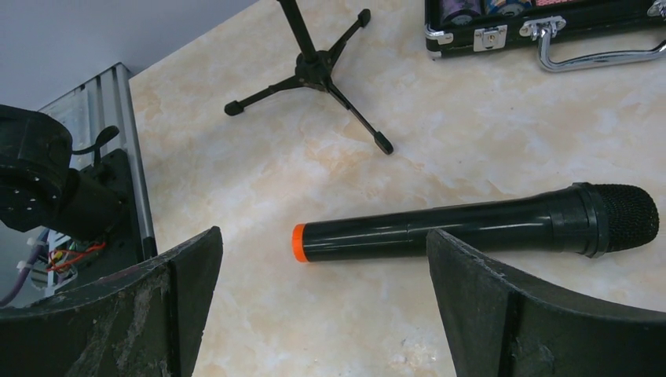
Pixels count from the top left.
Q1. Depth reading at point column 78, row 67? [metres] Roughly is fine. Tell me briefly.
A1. I'd say 0.53 m.

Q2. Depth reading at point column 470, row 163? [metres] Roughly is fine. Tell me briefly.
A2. I'd say 0.29 m.

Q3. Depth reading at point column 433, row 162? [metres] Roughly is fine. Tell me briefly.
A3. I'd say 0.31 m.

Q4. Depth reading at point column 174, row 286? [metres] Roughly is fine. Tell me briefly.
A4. I'd say 0.10 m.

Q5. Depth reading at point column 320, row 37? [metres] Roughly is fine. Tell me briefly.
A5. I'd say 0.44 m.

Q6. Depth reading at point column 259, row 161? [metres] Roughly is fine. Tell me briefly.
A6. I'd say 0.37 m.

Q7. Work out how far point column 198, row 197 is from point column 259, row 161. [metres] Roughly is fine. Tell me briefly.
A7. It comes to 0.08 m.

